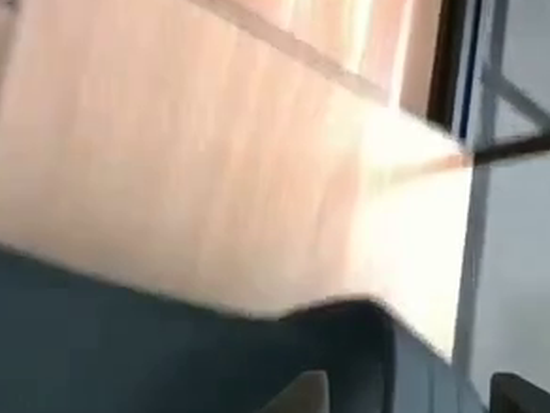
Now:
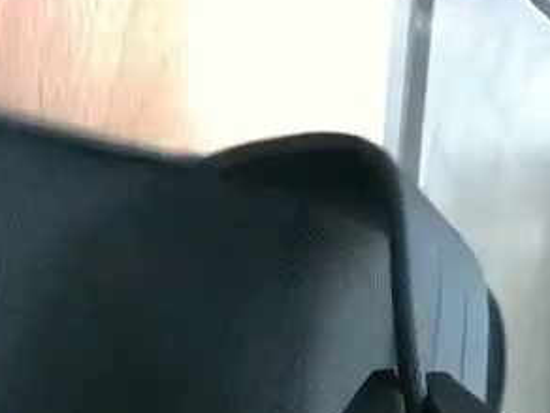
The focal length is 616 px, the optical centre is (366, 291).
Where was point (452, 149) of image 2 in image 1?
[508, 289]
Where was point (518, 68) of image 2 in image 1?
out of view
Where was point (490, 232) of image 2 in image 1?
[545, 369]
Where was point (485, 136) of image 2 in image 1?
[539, 277]
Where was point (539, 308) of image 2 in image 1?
out of view
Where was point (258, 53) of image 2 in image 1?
[371, 269]
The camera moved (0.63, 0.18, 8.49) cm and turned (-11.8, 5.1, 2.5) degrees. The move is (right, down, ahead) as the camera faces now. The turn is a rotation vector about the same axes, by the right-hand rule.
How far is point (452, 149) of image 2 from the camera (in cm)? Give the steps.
Match in image 1: (508, 289)
Lens distortion: small
With the camera's turn undone = (508, 289) rotated by (11.8, -5.1, -2.5) degrees = (451, 156)
Shift in y = 156 − 149 = 7 px, too small to triangulate
Estimated depth ≈ 180.8 cm
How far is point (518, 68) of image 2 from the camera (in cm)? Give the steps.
Match in image 1: out of view, so can't triangulate
Estimated depth ≈ 204.4 cm
